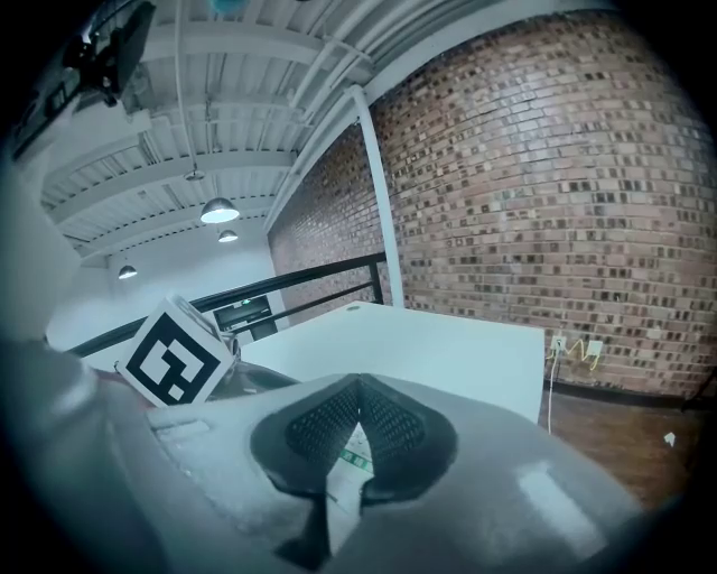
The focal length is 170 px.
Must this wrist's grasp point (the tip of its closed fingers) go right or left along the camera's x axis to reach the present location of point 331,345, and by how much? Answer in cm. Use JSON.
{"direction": "left", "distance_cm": 8.7}

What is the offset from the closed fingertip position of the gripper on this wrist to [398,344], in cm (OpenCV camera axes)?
(11.2, 10.2, 34.7)

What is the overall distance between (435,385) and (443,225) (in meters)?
1.07

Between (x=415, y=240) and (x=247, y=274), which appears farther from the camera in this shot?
(x=247, y=274)

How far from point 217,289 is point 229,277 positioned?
0.54m

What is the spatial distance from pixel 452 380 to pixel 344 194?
1934 mm

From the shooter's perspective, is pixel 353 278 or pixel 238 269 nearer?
pixel 353 278

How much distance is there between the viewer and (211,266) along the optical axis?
4.28m

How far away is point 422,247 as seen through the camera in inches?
48.21

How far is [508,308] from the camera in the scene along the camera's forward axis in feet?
2.80

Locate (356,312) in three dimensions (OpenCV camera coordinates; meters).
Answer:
(-0.017, 0.105, 0.758)

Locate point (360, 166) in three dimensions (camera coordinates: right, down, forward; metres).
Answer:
(-0.003, -1.187, 1.435)

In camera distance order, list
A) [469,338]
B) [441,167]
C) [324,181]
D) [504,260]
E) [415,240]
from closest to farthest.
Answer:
[469,338] < [504,260] < [441,167] < [415,240] < [324,181]

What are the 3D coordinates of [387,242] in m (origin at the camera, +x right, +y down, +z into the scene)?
(0.206, -0.358, 1.279)

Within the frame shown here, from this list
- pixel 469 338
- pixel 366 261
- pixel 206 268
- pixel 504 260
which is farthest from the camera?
pixel 206 268

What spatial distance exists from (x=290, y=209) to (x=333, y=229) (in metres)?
1.63

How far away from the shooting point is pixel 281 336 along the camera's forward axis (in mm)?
650

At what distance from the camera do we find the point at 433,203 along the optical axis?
105.3 cm

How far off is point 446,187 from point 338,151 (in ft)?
4.40

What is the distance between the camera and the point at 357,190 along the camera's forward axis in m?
1.56

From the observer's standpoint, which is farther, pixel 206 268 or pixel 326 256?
pixel 206 268

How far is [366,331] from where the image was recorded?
0.57 m

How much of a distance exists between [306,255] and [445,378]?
3051 millimetres

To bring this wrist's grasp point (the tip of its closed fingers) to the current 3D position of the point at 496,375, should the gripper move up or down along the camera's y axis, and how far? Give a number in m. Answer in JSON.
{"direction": "down", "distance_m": 0.114}

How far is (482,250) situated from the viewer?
35.41 inches

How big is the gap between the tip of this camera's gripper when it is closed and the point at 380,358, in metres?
0.34

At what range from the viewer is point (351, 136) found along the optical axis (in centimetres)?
138.3
